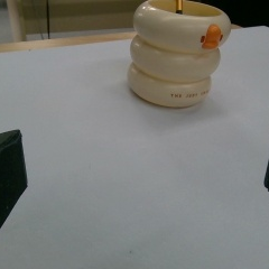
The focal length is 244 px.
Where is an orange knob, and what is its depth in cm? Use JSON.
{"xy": [211, 36], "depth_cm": 22.4}
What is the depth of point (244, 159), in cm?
22.2
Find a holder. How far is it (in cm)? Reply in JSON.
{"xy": [176, 55], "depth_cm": 24.1}
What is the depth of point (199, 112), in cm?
27.6
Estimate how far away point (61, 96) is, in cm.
28.4
